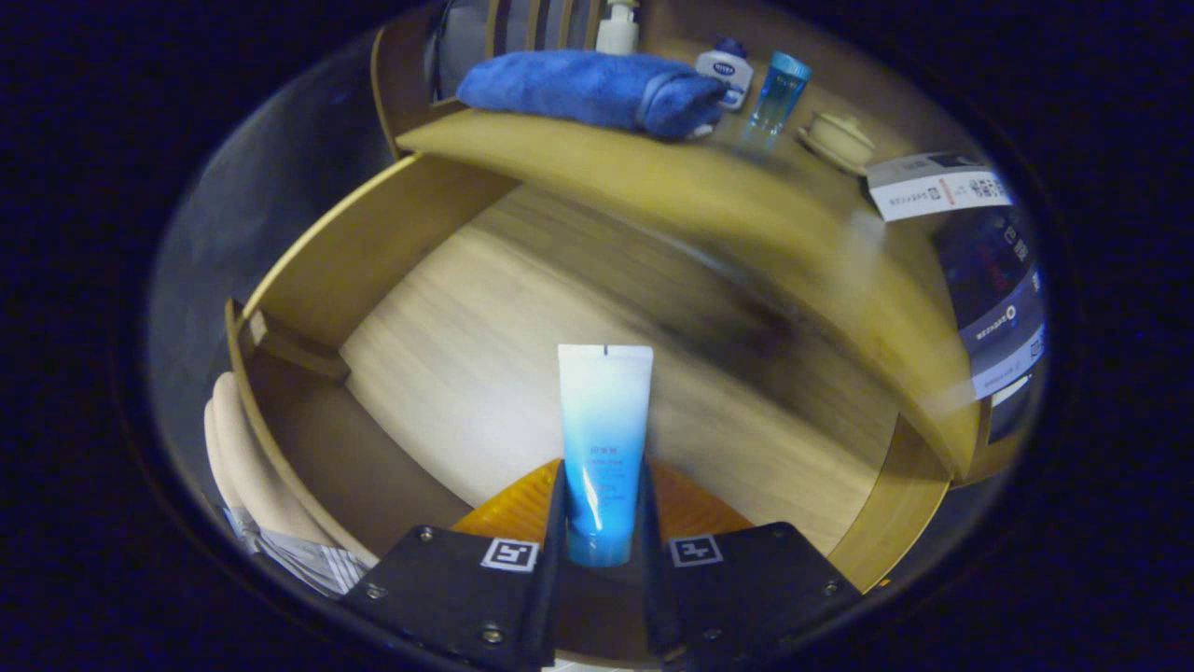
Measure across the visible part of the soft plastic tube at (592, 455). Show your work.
Actual size ≈ 3.3 cm
Endpoints: (564, 455), (642, 455)
Size in pixels = 642 - 564 = 78 px
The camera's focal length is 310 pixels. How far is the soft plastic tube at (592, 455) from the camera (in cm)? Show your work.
Distance = focal length × actual size / size in pixels = 310 × 3.3 / 78 = 13.1 cm
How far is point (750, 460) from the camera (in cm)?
18.1
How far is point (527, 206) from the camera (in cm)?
24.4
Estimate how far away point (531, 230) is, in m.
0.234
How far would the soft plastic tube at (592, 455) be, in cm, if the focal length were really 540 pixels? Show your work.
Distance = focal length × actual size / size in pixels = 540 × 3.3 / 78 = 22.8 cm
